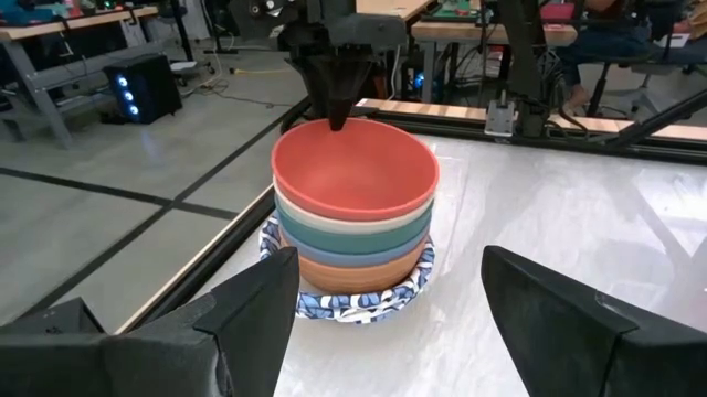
1. Gripper pointing at the red bowl seen at (357, 174) with under 3 centimeters of offset from its axis? Answer yes or no.
no
2. Gripper-to-orange bowl seen at (339, 280) alignment offset, please.
2.7 centimeters left; 12.3 centimeters down
3. What's the camera depth reading for the red bowl seen at (357, 174)?
39.2 centimeters
4. Advance the TCP 30 centimeters along its approach direction: would it remain short of the orange bowl seen at (339, 280)? Answer yes or no.
no
